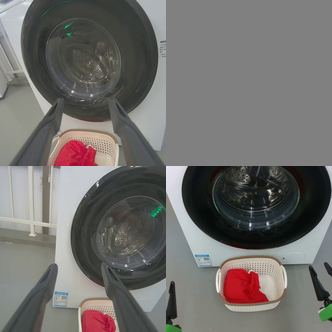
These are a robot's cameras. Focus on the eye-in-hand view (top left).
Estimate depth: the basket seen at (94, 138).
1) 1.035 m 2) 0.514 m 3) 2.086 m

2

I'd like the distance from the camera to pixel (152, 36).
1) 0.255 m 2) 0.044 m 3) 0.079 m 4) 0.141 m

1

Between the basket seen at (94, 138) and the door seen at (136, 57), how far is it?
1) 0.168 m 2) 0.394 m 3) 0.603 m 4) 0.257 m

2

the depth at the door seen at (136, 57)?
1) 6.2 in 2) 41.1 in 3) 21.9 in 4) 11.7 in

4

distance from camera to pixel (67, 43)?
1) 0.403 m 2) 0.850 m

1

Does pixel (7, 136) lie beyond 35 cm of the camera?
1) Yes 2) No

1

